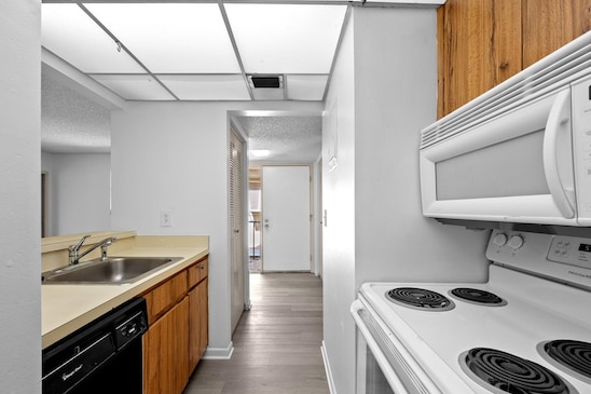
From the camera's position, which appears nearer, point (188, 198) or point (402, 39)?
point (402, 39)

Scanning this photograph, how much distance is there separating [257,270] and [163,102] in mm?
4141

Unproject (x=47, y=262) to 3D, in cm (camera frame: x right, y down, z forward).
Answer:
(-133, 35, 159)

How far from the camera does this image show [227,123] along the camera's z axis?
2.49 m

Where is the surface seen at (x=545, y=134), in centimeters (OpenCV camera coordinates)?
(53, -13, 65)

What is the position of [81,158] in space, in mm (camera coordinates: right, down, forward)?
(-3443, -617, 4810)

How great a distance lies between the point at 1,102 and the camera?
0.53m

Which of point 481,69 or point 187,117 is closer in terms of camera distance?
point 481,69

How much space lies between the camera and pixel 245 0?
1.30 meters

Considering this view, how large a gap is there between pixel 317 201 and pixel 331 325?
3.44m

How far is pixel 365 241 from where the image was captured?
1.29 m

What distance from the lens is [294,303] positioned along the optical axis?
3.72 m

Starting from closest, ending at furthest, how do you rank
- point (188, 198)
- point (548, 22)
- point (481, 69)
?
point (548, 22), point (481, 69), point (188, 198)

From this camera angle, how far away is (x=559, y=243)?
0.94m

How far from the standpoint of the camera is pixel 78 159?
4.81m

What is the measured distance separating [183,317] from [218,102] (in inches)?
65.3

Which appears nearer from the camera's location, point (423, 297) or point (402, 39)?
point (423, 297)

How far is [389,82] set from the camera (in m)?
1.32

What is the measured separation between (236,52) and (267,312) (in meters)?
2.73

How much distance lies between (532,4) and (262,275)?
500cm

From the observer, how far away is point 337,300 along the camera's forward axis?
176 cm

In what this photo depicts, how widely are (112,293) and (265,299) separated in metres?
2.92

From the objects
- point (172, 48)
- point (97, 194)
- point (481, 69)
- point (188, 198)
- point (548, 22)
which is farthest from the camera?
point (97, 194)
